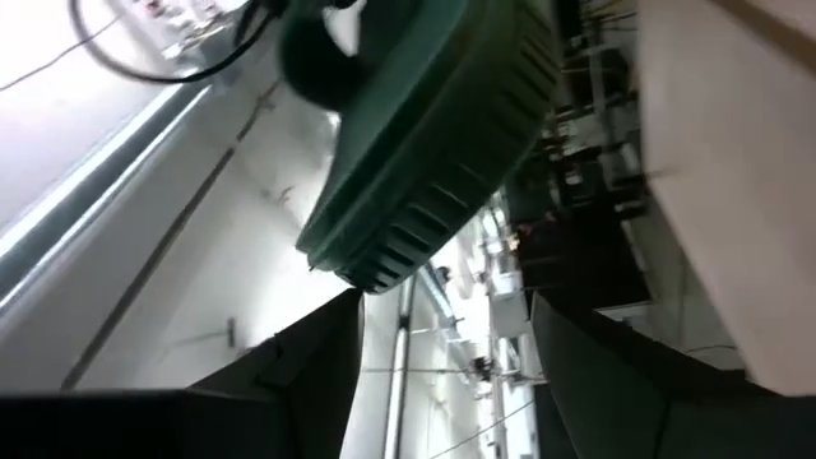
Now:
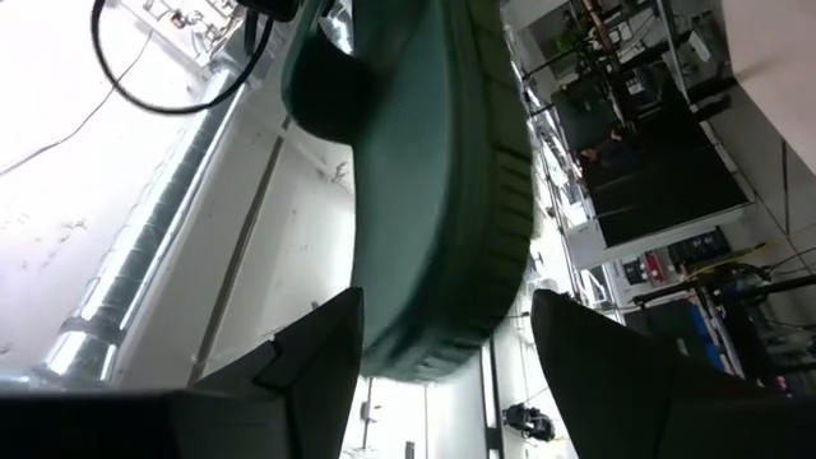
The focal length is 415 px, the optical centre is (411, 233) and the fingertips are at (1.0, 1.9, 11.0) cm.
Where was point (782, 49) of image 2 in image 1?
[685, 162]
